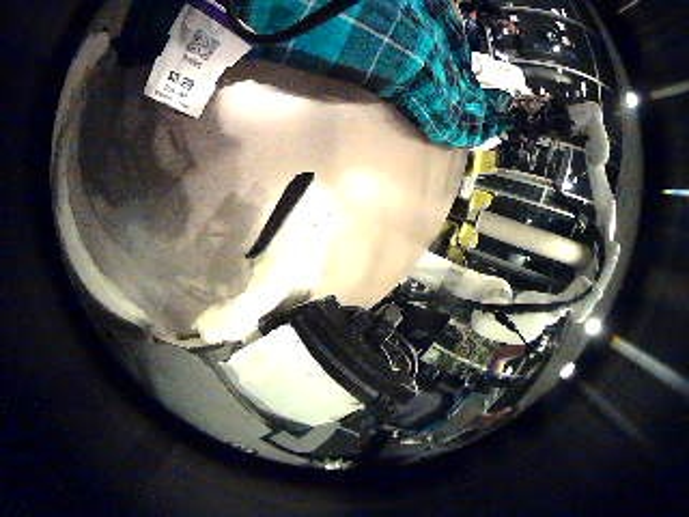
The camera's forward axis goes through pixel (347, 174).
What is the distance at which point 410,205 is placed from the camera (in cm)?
22.1

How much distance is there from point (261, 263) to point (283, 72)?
0.420 ft

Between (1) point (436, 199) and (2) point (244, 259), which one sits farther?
(1) point (436, 199)

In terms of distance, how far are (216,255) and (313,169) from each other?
0.09 meters

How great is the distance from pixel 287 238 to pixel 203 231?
0.06 m

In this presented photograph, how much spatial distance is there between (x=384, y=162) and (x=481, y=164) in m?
3.31

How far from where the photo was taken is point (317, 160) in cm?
11.3

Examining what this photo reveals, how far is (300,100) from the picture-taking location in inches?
3.75

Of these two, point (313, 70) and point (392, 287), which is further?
point (392, 287)

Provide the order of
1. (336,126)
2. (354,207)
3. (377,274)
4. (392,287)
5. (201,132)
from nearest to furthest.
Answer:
1. (201,132)
2. (336,126)
3. (354,207)
4. (377,274)
5. (392,287)

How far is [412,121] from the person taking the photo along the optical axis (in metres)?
0.18

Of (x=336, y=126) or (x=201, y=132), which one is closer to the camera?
(x=201, y=132)

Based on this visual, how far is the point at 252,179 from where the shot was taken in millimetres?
87

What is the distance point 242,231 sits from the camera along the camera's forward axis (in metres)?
0.09

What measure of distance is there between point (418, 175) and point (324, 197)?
0.15 meters

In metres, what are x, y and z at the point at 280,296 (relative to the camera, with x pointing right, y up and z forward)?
(-0.057, -0.105, 0.113)

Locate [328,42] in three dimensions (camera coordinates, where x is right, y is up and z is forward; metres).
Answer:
(-0.010, 0.073, 0.073)

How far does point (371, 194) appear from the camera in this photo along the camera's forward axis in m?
0.16

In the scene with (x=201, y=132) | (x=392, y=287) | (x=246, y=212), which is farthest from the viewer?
(x=392, y=287)

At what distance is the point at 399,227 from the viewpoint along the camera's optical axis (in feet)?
0.70

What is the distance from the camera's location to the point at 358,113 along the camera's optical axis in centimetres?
12.7

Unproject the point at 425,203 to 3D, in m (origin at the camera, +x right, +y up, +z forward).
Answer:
(0.133, -0.050, 0.259)

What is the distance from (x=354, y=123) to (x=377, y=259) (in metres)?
0.17
